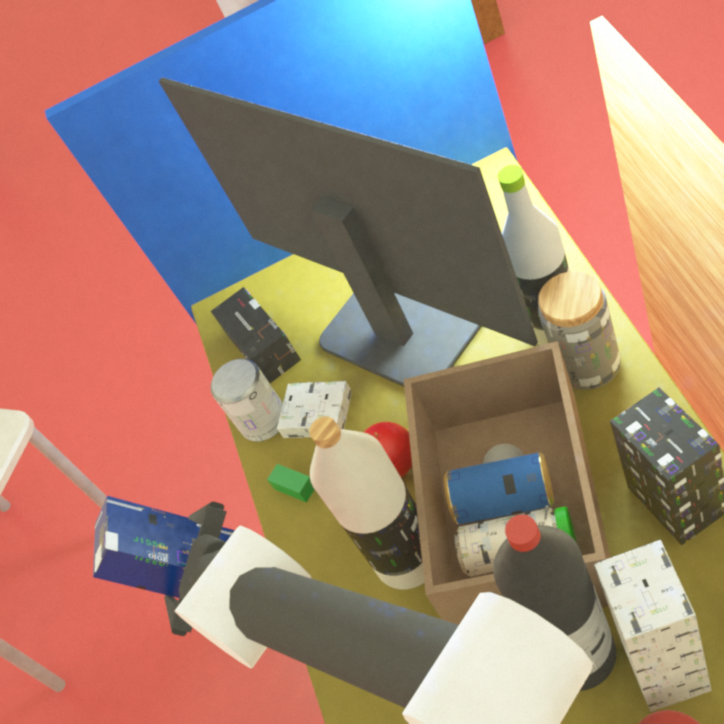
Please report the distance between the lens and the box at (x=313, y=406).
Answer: 5.0 feet
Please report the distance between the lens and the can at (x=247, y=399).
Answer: 4.8 feet
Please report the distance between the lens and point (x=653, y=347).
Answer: 7.7 feet
